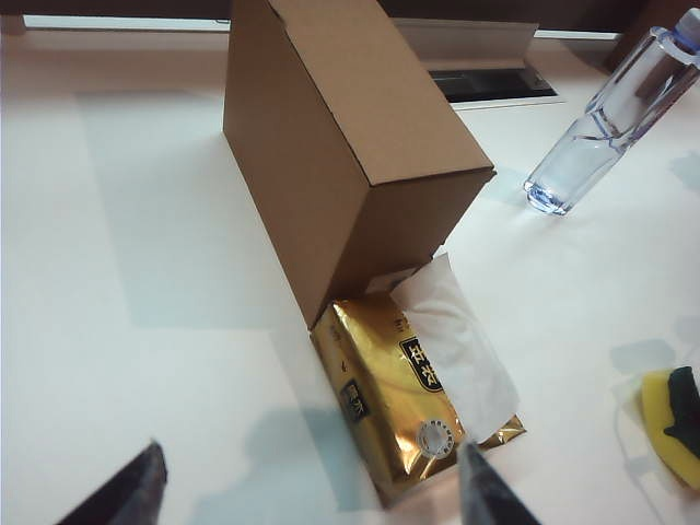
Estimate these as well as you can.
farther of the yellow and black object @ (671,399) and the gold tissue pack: yellow and black object
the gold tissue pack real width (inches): 3
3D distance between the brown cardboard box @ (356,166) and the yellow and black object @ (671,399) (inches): 14
